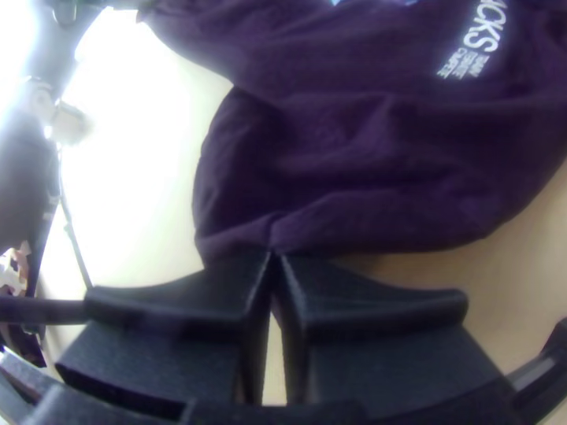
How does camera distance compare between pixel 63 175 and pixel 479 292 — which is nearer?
pixel 479 292

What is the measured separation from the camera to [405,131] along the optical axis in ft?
0.444

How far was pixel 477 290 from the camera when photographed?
12.4 centimetres

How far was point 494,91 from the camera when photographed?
118mm

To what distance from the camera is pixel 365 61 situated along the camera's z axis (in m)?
0.158

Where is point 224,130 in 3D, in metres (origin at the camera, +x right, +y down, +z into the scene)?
(-0.039, -0.054, 0.169)

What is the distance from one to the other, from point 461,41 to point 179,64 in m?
0.288

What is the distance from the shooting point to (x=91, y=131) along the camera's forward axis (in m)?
0.333

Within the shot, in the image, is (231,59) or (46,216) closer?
(231,59)

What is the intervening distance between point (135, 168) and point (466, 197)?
0.294m

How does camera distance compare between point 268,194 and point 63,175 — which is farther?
point 63,175

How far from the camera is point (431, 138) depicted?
0.434ft

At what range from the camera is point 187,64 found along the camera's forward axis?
10.14 inches

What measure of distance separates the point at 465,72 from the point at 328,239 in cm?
13.9

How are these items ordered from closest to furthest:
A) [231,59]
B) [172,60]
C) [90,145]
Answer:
[231,59] → [172,60] → [90,145]

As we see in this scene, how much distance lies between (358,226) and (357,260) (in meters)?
0.033

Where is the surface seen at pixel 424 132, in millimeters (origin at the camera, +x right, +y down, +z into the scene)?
(80, -43, 133)

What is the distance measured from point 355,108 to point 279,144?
53 millimetres

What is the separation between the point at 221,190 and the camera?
15.4 cm

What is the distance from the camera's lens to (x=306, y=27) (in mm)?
182

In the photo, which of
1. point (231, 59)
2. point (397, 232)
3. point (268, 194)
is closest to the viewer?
point (397, 232)

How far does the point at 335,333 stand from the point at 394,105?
13.7cm

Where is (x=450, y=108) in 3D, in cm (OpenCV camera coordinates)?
(9.9, -5.8, 12.8)
